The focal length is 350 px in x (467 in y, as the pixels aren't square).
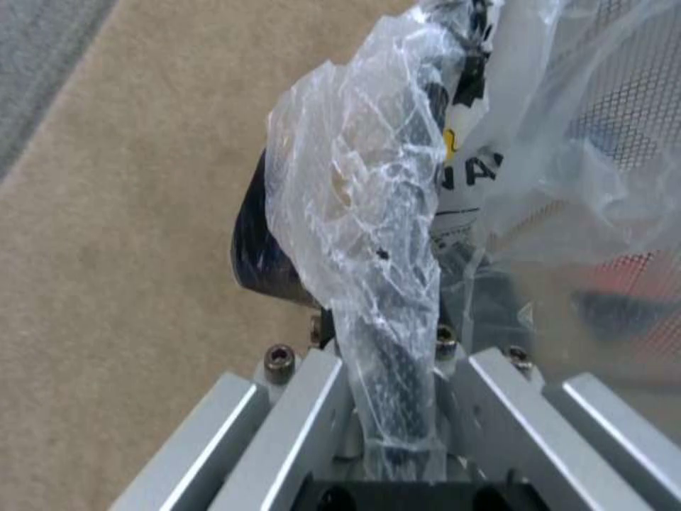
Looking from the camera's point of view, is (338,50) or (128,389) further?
(338,50)

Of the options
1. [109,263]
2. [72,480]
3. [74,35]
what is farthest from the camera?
[74,35]

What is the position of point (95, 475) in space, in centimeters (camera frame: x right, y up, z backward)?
(-24.4, -16.1, -34.0)

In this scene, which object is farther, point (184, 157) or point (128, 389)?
point (184, 157)

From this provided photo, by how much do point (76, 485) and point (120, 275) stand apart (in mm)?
162

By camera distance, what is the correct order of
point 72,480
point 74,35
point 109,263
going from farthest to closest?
point 74,35 → point 109,263 → point 72,480

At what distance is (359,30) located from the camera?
1.718 ft

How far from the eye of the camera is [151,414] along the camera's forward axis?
0.361 m

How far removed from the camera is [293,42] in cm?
50.0

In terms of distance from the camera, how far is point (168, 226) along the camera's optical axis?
0.409m

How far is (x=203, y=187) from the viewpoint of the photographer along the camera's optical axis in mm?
428

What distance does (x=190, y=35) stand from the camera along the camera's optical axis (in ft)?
1.560

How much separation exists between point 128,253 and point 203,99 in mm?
176

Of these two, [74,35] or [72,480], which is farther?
[74,35]

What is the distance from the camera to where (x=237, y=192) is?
0.433 m

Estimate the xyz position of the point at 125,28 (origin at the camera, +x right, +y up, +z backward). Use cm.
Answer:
(-29.1, 23.2, -46.2)

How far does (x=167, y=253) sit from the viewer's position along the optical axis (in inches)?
15.79

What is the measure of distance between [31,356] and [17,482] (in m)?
0.089

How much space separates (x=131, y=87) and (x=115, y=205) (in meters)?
0.124

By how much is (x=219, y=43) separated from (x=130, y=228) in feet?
0.740

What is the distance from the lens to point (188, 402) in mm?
368

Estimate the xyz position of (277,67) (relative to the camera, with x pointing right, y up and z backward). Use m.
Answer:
(-0.089, 0.200, -0.485)

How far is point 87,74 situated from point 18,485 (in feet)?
1.164
